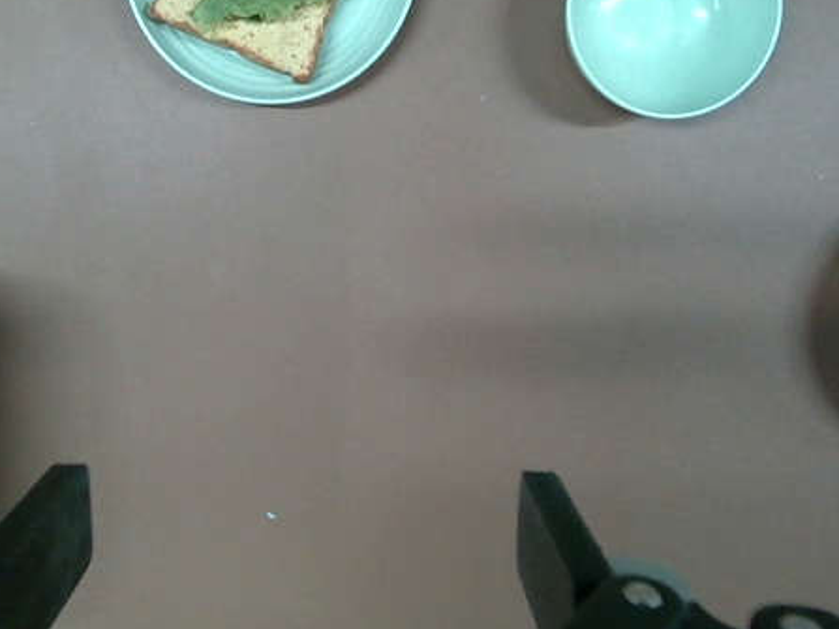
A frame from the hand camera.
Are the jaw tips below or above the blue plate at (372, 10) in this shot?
below
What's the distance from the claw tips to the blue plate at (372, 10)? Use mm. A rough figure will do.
395
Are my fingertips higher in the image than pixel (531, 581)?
yes
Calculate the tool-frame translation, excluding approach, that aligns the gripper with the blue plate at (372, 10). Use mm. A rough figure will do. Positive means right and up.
(24, 185)
